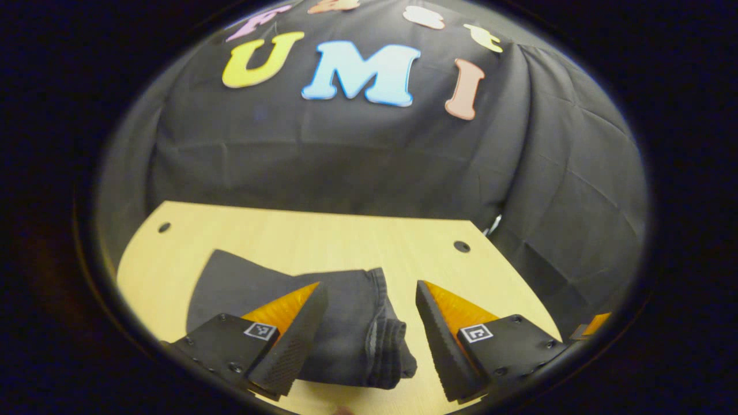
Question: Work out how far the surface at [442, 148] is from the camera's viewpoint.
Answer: I'd say 735 millimetres.

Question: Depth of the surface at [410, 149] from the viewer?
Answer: Around 722 millimetres.

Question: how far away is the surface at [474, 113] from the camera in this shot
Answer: The depth is 655 millimetres.

